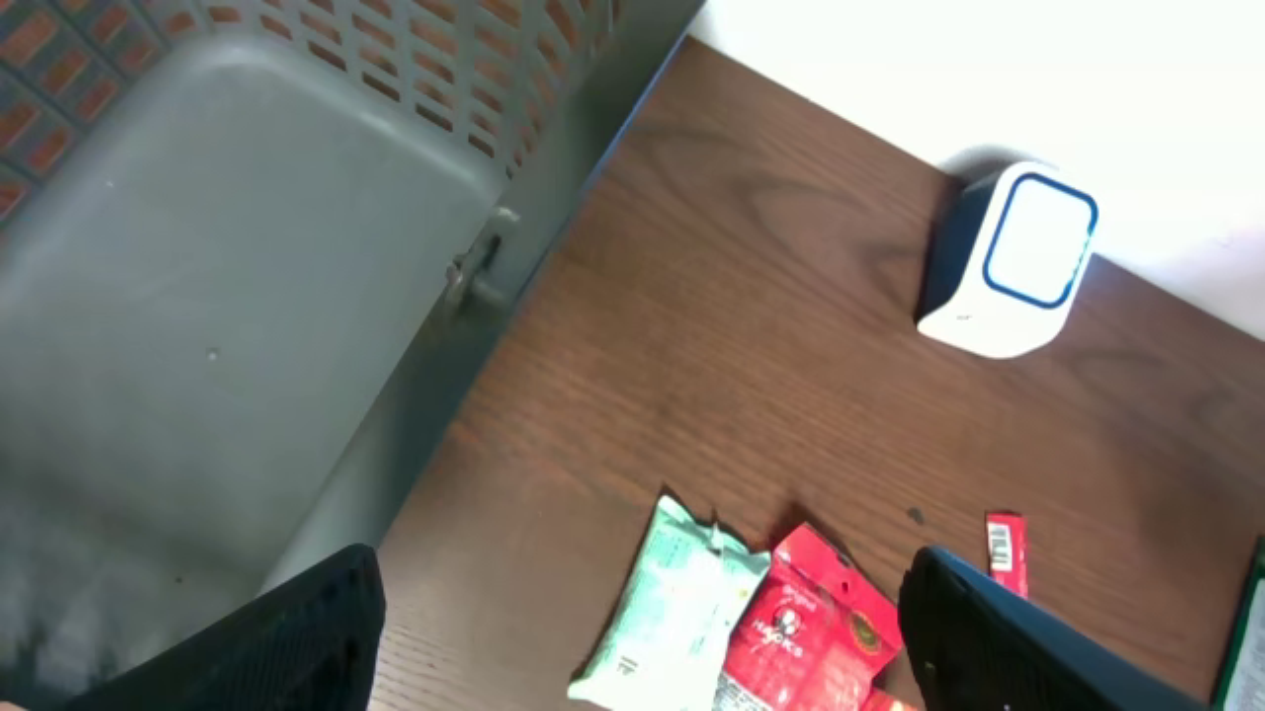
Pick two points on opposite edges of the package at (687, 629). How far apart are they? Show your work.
Physical span: about 6.9 cm
Edges: (621, 598), (724, 647)
Apparent span = sqrt((724 - 621)^2 + (647 - 598)^2) = 114 px
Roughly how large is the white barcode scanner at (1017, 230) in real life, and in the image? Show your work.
Physical span: about 13.9 cm
Edges: (977, 351), (1040, 164)
Apparent span = sqrt((1040 - 977)^2 + (351 - 164)^2) = 197 px
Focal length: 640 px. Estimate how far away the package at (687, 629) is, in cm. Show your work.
Distance = focal length * physical span / apparent span = 640 * 6.9 / 114 = 38.7 cm
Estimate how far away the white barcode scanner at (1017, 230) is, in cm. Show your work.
Distance = focal length * physical span / apparent span = 640 * 13.9 / 197 = 45.2 cm
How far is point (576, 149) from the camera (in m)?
0.164
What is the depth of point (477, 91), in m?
0.355
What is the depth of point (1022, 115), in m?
0.454
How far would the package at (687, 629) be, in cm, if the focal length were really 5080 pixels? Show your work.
Distance = focal length * physical span / apparent span = 5080 * 6.9 / 114 = 307.5 cm
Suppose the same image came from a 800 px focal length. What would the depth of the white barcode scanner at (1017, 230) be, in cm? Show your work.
Distance = focal length * physical span / apparent span = 800 * 13.9 / 197 = 56.4 cm
